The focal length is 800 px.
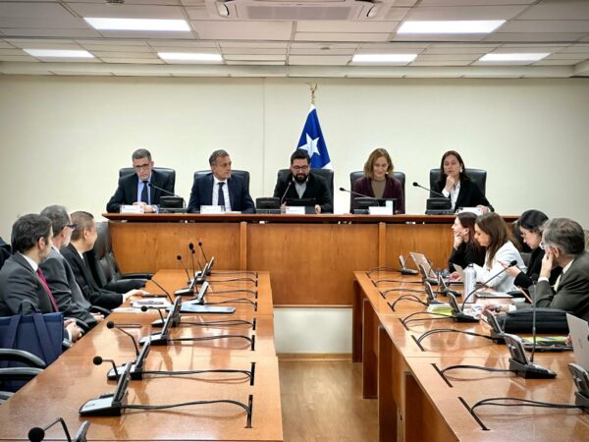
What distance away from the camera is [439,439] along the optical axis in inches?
103

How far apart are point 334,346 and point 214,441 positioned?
12.9 feet

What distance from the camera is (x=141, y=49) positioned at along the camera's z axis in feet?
28.8

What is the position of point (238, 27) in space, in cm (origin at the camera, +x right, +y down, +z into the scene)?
(-54, -186, 766)

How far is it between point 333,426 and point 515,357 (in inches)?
73.9

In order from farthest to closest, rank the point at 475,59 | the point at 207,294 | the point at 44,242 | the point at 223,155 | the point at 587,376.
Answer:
1. the point at 475,59
2. the point at 223,155
3. the point at 207,294
4. the point at 44,242
5. the point at 587,376

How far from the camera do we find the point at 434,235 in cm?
615

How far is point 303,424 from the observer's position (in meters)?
4.54

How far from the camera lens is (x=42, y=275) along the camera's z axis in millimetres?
4098

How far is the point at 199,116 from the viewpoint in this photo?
1074 cm

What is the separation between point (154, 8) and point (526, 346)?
4.74 m

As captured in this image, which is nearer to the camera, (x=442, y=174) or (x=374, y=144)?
(x=442, y=174)

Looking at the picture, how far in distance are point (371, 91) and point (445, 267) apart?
5.04 metres

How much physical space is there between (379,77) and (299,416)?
22.0 feet

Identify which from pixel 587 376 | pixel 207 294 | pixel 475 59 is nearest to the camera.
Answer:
pixel 587 376

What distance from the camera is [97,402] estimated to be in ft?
7.70

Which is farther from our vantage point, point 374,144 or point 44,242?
point 374,144

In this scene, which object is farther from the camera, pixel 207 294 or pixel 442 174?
pixel 442 174

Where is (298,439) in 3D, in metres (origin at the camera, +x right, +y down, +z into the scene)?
(0.02, 1.17, 4.26)

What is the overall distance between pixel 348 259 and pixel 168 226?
1.39 m

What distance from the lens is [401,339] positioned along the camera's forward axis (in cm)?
349

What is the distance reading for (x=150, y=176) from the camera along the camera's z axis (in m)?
7.34

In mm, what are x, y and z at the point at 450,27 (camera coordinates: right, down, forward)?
(1470, -1832, 7520)
